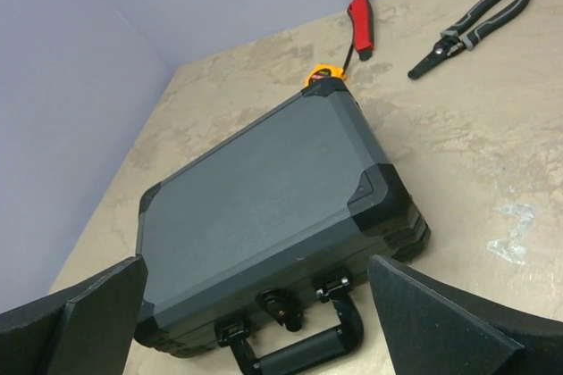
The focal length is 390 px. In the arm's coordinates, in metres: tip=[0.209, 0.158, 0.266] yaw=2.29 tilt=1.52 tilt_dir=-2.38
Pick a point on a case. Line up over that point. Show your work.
Case: pixel (265, 223)
Going straight down, the gripper lands: below the picture
Error right in the picture ≈ -0.097 m
Error up in the picture ≈ 0.147 m
Picture right, in the arm's axes = (cos(yaw), sin(yaw)) = (cos(2.29), sin(2.29)) = (-0.659, 0.752)
Picture up, in the arm's axes = (-sin(yaw), cos(yaw)) = (-0.752, -0.659)
Move = error right × picture right + error up × picture up = -0.097 × (-0.659, 0.752) + 0.147 × (-0.752, -0.659) = (-0.047, -0.170) m
Goal = tip + move = (0.209, 0.158) + (-0.047, -0.170) = (0.162, -0.012) m
Length of the move = √((-0.047)² + (-0.170)²) = 0.176 m
Lined up already (within 0.02 m)? 0.176 ≥ 0.02, so no
